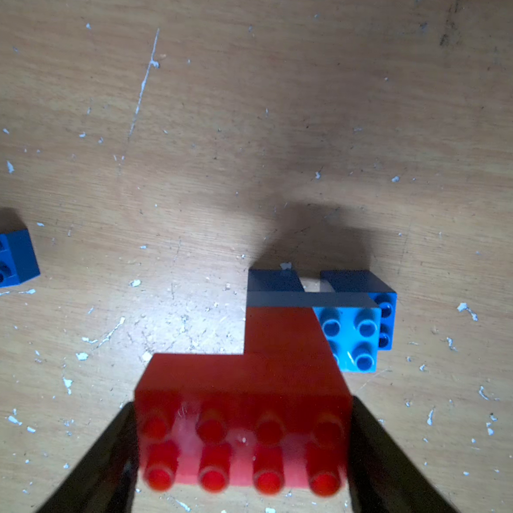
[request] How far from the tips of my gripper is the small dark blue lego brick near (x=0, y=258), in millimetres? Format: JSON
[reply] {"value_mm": 176}
